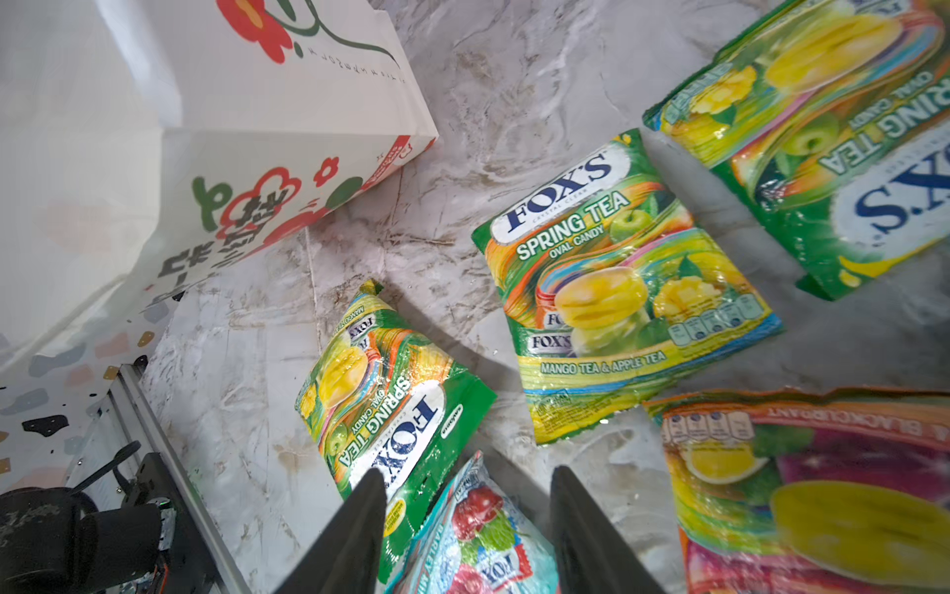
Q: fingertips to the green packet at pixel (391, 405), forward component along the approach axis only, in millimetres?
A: 125 mm
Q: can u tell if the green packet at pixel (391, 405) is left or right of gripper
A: left
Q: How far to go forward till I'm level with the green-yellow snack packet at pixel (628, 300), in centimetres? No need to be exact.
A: 11 cm
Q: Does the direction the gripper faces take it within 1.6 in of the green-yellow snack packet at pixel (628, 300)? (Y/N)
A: N
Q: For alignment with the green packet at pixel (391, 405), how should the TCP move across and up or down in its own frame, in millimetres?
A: left by 54 mm and down by 91 mm
